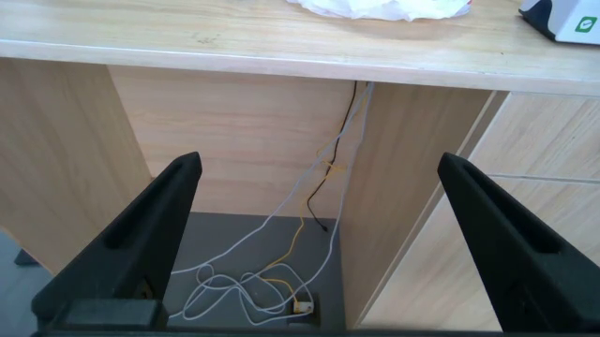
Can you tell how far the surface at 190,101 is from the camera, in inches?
37.1 inches.

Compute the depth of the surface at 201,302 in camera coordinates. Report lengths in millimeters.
1089 millimeters.

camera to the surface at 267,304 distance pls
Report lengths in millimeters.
1091 millimeters.

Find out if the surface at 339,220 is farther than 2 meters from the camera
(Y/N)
N.

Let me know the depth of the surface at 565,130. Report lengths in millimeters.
380 millimeters.

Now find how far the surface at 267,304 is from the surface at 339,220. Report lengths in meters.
0.423 meters.

